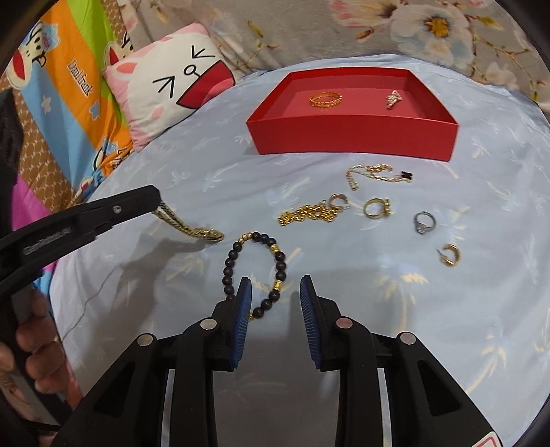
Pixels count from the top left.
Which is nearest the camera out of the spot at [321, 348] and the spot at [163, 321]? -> the spot at [321, 348]
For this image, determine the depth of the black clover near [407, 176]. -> 179 millimeters
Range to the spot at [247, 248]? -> 181 millimeters
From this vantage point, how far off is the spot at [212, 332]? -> 73 millimeters
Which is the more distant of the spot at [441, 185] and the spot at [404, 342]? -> the spot at [441, 185]
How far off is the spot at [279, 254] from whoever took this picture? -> 162 millimeters
